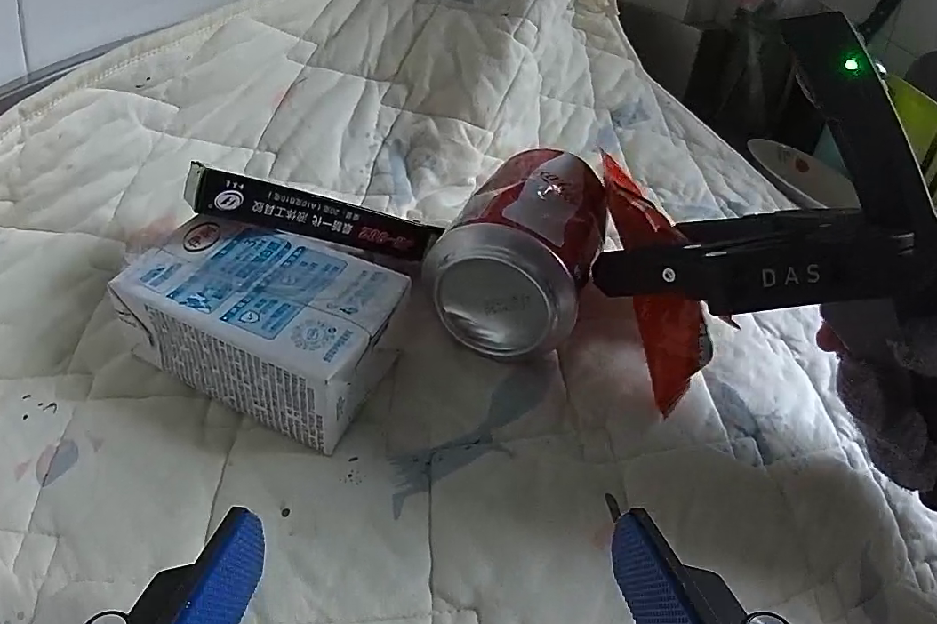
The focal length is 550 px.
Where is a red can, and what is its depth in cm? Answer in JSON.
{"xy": [505, 276], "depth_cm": 20.2}
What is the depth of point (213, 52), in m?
0.244
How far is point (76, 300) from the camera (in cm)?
22.6
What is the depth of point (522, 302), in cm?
20.8
